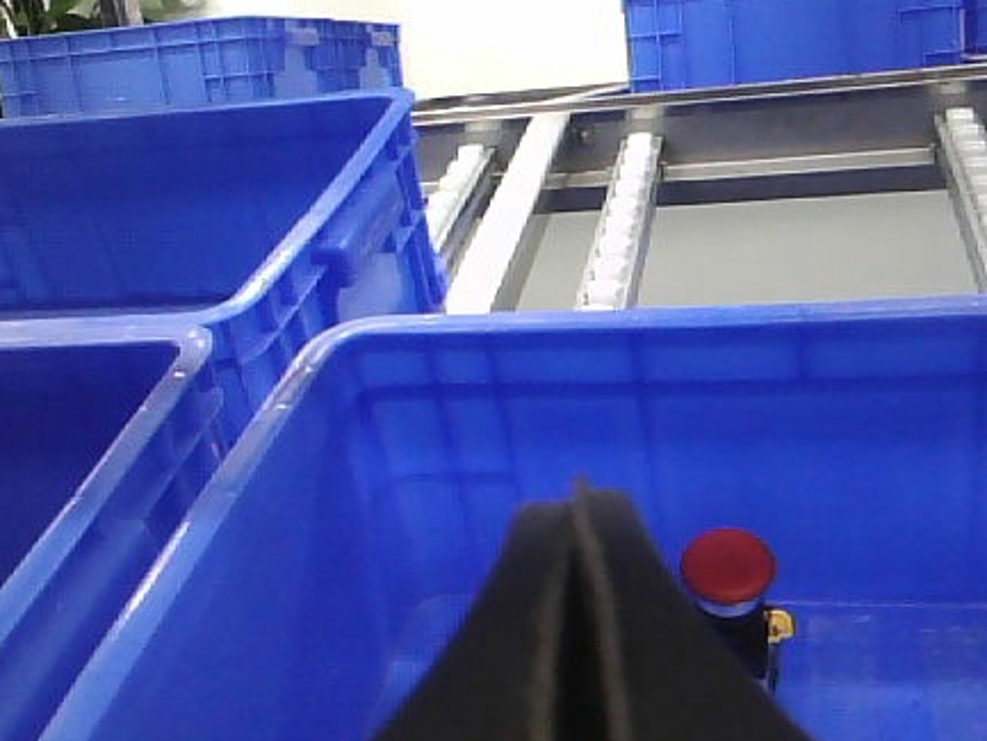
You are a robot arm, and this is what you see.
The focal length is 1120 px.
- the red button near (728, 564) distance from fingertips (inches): 14.4
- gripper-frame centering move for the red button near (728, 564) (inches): right 2.7, down 8.0
